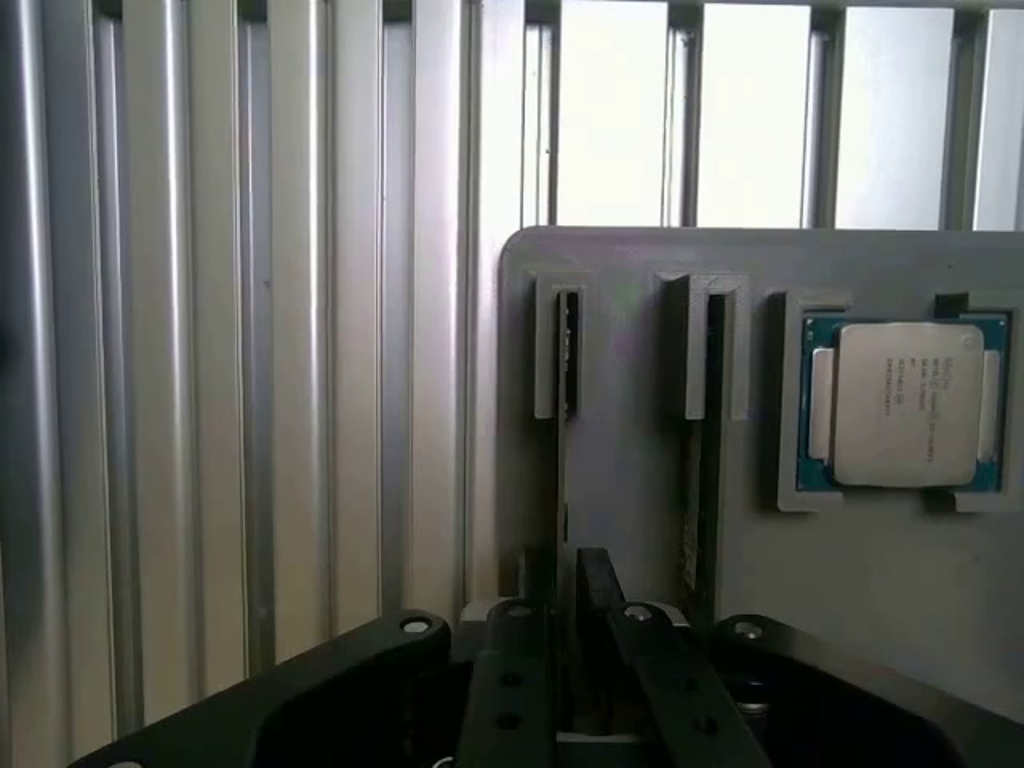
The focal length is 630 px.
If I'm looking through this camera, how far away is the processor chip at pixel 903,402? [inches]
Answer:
About 6.3 inches from the camera.
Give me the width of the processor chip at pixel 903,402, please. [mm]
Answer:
Around 38 millimetres, I'd say.
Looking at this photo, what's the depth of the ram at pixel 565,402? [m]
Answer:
Roughly 0.153 metres from the viewpoint.
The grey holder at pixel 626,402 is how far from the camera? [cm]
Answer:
Roughly 17.4 centimetres from the viewpoint.
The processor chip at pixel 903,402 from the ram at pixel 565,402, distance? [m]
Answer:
Looks like 0.087 metres.
